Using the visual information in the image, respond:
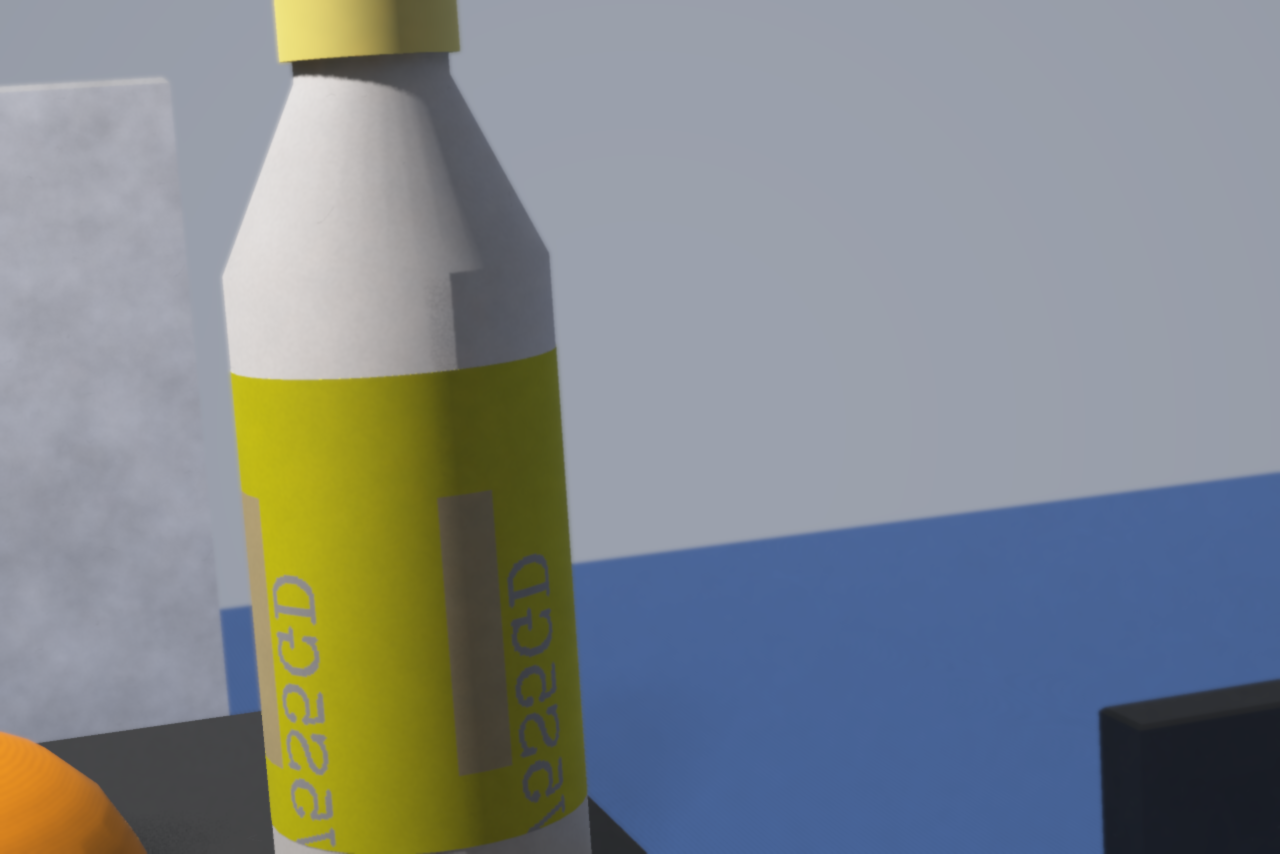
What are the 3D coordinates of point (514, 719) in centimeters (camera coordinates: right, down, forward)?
(-2.1, 4.8, 36.2)

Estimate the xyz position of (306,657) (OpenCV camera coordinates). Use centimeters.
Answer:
(-5.4, 3.7, 35.9)

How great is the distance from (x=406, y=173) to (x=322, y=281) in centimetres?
2.2

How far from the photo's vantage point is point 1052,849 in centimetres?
297.2

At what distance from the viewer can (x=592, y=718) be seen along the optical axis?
12.272 ft

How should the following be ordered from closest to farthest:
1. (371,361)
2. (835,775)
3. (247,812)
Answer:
(371,361), (247,812), (835,775)

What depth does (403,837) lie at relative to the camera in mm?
359

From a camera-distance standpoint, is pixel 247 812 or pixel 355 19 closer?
pixel 355 19

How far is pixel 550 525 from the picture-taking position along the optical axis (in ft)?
1.205

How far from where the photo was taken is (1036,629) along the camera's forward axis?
163.11 inches

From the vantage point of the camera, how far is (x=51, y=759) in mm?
272

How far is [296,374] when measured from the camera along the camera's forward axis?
0.351 m

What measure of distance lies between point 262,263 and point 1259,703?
170.8cm

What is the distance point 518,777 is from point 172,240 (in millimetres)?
1132

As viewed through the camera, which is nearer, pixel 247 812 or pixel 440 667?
pixel 440 667

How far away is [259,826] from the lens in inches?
16.76

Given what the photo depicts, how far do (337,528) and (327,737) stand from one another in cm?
3.5

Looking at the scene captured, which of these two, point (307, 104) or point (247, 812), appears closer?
point (307, 104)

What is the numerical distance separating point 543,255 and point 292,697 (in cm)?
8.4

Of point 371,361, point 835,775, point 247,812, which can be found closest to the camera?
point 371,361

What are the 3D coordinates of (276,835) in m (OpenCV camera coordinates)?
(-0.062, 0.070, 0.377)

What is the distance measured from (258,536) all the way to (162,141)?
1.117m

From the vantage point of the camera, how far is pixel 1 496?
4.692 feet
